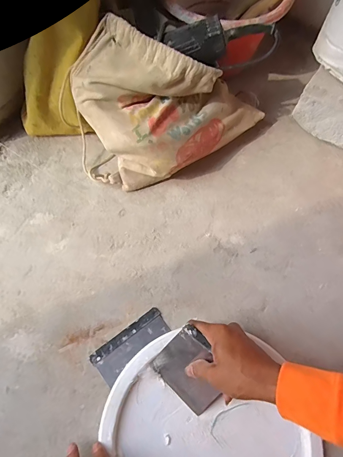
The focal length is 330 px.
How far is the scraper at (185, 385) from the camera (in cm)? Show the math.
Edge pixels: (168, 342), (220, 395)
True size: about 10.4 cm
Apparent size = sqrt((220 - 168)^2 + (395 - 342)^2) = 74 px
Depth = focal length * true size / apparent size = 330 * 10.4 / 74 = 46.4 cm
